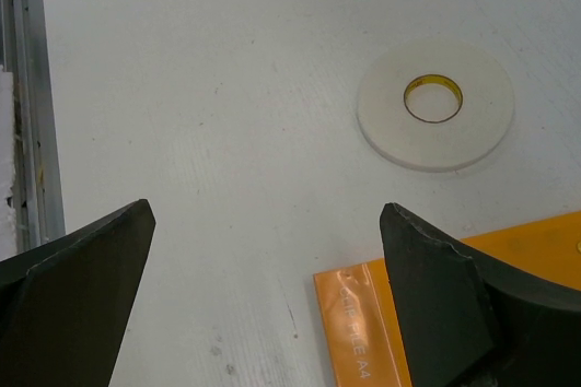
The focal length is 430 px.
If the gripper moves left in the camera's view, relative to the thin orange plastic folder @ (360, 356) is it heading away from it or toward it?
Away from it
Which half of a non-mirrored copy of this photo contains the flat white tape roll @ (437, 105), left or right?
Right
